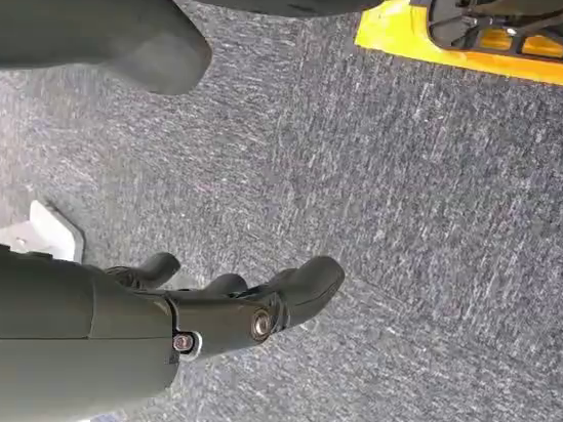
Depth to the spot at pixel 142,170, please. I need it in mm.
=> Somewhere near 817 mm.
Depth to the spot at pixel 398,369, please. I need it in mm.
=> Somewhere near 577 mm.
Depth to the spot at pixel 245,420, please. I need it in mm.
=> Somewhere near 718 mm.
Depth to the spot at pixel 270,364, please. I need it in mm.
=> Somewhere near 682 mm.
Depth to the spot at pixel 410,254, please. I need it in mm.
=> Somewhere near 551 mm.
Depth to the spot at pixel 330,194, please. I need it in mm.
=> Somewhere near 598 mm.
